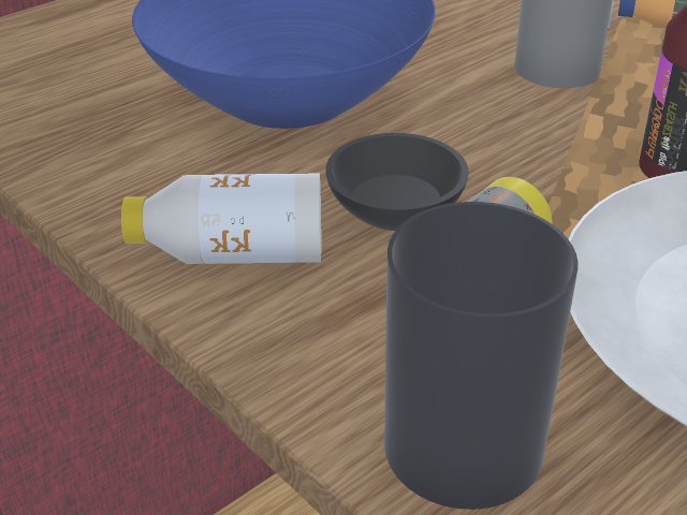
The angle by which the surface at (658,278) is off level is 0 degrees.
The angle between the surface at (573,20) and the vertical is 0 degrees.
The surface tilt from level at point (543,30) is 90 degrees.
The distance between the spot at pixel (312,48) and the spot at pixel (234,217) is 31 cm.
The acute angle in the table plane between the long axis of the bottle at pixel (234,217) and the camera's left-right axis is 1 degree.
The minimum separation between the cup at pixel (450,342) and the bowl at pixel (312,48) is 24 cm.
